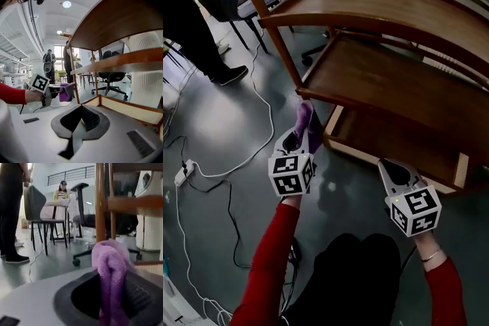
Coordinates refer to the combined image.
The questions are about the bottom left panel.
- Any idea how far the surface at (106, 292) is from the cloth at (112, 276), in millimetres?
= 21
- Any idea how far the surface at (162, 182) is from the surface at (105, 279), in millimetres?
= 709
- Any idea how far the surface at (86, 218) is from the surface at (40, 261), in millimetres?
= 644
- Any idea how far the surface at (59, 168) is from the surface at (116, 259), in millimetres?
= 6304
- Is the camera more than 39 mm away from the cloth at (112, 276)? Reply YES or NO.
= YES.
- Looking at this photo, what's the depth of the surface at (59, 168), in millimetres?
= 4385
